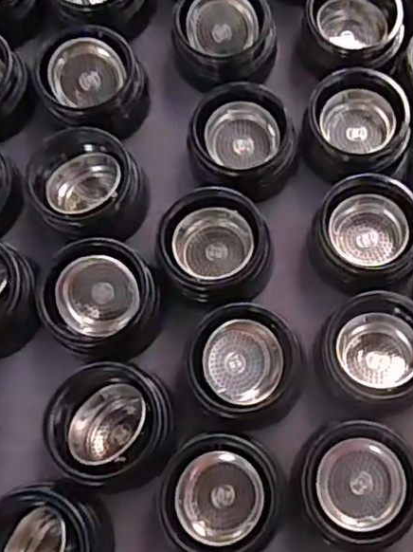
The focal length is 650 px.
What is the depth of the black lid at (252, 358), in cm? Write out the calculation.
Opposite edges: (245, 302), (245, 429)
True size ≈ 6.9 cm
Apparent size = 429 - 302 = 127 px
Depth = focal length × true size / apparent size = 650 × 6.9 / 127 = 35.3 cm
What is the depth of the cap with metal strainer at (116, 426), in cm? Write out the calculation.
Opposite edges: (42, 426), (174, 426)
True size ≈ 6.9 cm
Apparent size = 174 - 42 = 132 px
Depth = focal length × true size / apparent size = 650 × 6.9 / 132 = 34.0 cm
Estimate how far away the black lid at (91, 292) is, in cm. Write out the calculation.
Opposite edges: (35, 299), (161, 299)
True size ≈ 6.9 cm
Apparent size = 161 - 35 = 126 px
Depth = focal length × true size / apparent size = 650 × 6.9 / 126 = 35.6 cm
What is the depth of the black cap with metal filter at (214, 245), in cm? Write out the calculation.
Opposite edges: (212, 186), (212, 305)
True size ≈ 6.7 cm
Apparent size = 305 - 186 = 119 px
Depth = focal length × true size / apparent size = 650 × 6.7 / 119 = 36.6 cm
